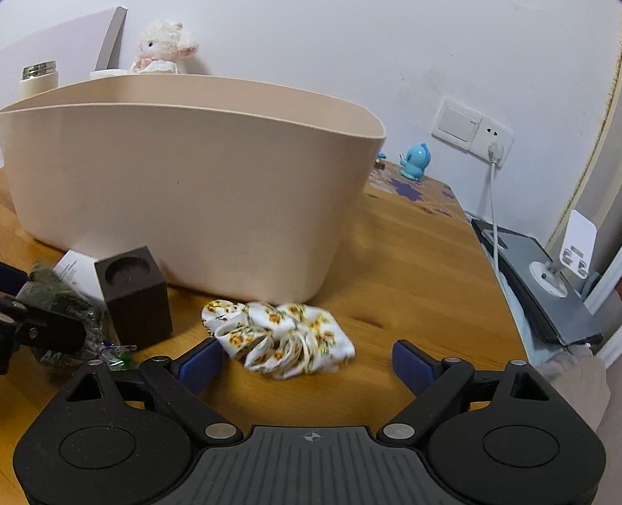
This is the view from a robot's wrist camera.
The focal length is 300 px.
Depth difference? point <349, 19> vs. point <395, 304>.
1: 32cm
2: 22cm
2: 22cm

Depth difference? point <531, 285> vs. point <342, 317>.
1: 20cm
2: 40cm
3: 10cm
1: 20cm

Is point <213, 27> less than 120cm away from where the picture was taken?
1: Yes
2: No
1: Yes

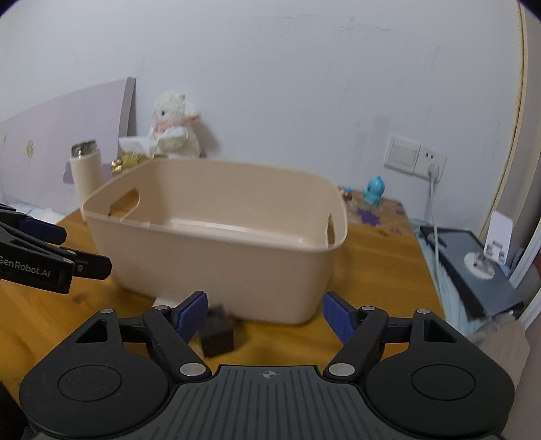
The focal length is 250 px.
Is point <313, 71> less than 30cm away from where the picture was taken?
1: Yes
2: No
2: No

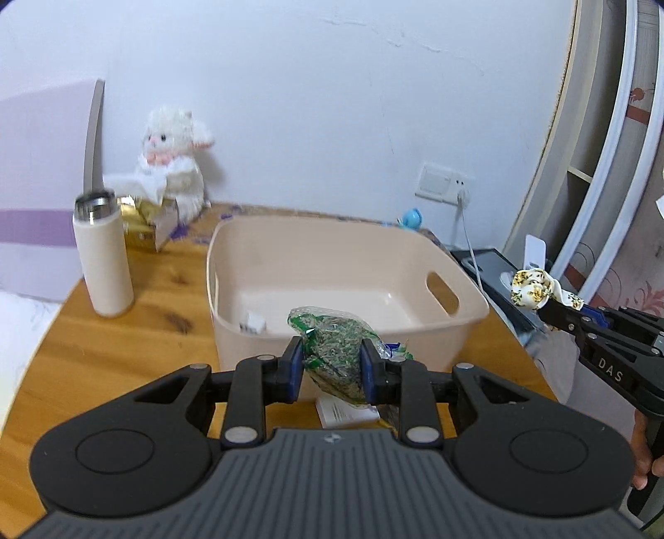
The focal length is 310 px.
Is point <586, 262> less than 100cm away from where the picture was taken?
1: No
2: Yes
2: Yes

